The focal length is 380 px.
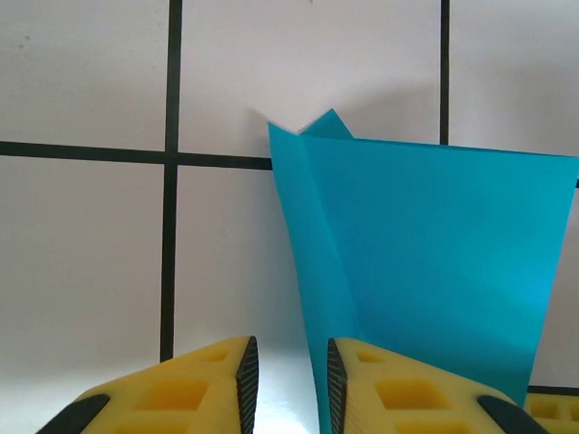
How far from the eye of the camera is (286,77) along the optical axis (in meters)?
0.129

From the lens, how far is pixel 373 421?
57 mm

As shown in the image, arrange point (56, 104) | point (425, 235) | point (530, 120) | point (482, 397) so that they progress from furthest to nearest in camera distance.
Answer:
point (530, 120)
point (425, 235)
point (56, 104)
point (482, 397)

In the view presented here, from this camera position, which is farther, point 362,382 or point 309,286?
point 309,286

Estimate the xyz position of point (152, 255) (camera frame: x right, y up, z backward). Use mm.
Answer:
(-42, -12, -117)

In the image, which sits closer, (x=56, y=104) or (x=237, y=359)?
(x=237, y=359)

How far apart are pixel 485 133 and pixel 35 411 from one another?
7.11 inches

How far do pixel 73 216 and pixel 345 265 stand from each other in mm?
86

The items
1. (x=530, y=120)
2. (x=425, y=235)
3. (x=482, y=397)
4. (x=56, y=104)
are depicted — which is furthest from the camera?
(x=530, y=120)

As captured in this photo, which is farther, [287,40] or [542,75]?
[542,75]

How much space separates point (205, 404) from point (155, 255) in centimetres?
6.5

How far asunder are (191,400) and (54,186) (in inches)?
3.00

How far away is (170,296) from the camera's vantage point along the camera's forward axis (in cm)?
11.8

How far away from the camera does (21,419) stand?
0.352 feet

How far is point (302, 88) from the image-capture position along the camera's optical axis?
0.428ft

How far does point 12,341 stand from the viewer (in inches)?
4.20

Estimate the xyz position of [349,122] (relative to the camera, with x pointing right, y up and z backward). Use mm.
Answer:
(21, 33, -135)

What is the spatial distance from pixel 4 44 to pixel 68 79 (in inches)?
0.72

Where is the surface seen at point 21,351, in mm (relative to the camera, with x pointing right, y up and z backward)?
(-76, -38, -107)

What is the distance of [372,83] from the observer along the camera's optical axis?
0.452 feet

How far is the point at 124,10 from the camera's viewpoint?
4.53 inches

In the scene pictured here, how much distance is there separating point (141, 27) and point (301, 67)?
0.052 metres

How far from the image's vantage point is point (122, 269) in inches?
4.51
